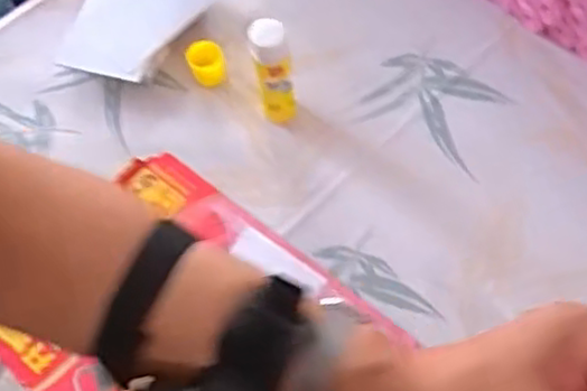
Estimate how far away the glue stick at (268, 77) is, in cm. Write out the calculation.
Edge pixels: (262, 17), (285, 123)
Real span ≈ 8.9 cm
Span in pixels = √((285 − 262)² + (123 − 17)²) = 108 px
Focal length ≈ 780 px
Distance = focal length × real span ÷ span in pixels = 780 × 8.9 ÷ 108 = 64.3 cm
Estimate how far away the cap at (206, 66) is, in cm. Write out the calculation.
Edge pixels: (206, 39), (206, 87)
Real span ≈ 4.3 cm
Span in pixels = 87 − 39 = 48 px
Distance = focal length × real span ÷ span in pixels = 780 × 4.3 ÷ 48 = 69.9 cm
